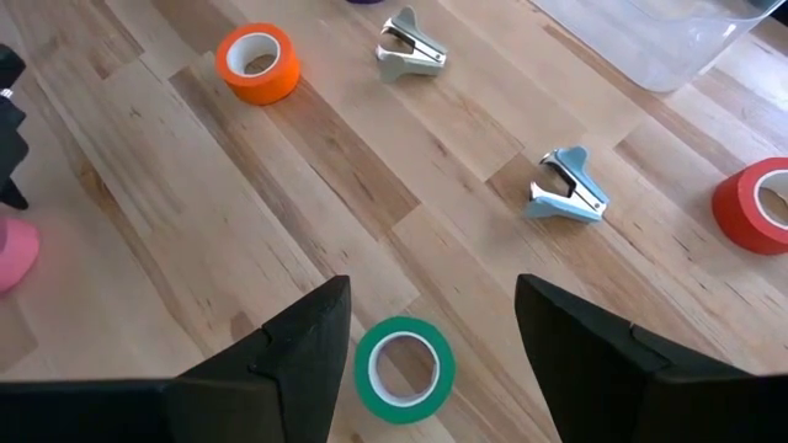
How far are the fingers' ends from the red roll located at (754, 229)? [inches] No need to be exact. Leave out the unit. 10
